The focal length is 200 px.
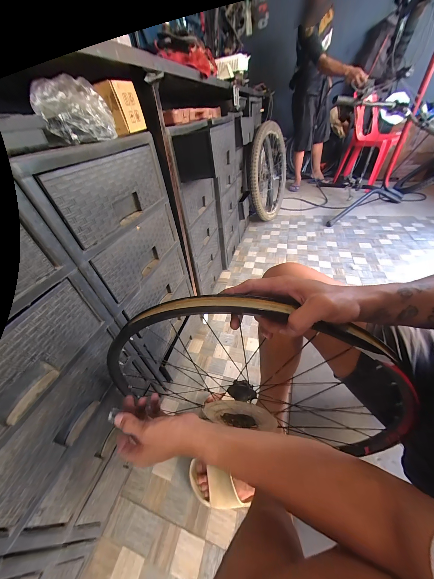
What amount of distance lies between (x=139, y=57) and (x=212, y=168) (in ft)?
0.925

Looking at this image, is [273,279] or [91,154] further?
[91,154]

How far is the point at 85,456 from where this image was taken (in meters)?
0.436

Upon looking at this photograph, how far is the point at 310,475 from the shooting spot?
0.253 metres

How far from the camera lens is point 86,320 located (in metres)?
0.389

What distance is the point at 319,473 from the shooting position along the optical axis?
0.252 m

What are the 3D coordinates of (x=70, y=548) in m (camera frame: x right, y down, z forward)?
(-0.324, 0.570, 0.431)

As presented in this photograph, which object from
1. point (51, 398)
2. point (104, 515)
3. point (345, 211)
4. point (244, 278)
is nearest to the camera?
point (51, 398)

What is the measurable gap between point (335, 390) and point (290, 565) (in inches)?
21.07

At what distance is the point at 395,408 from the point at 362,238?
1467mm

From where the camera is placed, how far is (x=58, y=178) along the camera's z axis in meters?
0.309

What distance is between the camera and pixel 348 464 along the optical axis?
25.8cm

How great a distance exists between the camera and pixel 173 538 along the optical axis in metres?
0.496

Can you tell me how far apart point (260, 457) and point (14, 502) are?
40.5 cm

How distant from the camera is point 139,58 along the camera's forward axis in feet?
1.283

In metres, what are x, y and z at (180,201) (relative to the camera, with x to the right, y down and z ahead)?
(-0.129, -0.314, 0.696)

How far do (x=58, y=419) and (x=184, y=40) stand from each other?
1.203 meters

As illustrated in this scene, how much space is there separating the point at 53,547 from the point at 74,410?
0.896ft

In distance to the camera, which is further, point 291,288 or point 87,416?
point 87,416

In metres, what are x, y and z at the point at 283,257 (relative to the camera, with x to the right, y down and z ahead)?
(0.448, -0.214, 1.317)

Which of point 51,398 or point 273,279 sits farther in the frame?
point 51,398

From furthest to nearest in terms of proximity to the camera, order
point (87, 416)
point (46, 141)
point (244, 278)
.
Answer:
point (244, 278) → point (87, 416) → point (46, 141)

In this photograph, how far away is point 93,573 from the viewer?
0.464 m
